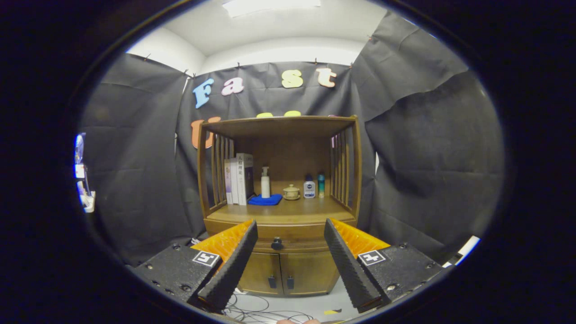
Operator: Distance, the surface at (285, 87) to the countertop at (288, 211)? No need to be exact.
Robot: 44 inches
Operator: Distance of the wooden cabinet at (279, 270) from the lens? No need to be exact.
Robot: 15 inches
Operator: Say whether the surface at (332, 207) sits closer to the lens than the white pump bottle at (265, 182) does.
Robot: yes
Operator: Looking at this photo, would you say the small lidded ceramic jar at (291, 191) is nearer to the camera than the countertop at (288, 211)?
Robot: no
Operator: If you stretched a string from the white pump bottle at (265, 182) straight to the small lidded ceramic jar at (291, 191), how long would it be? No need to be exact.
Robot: 6 inches
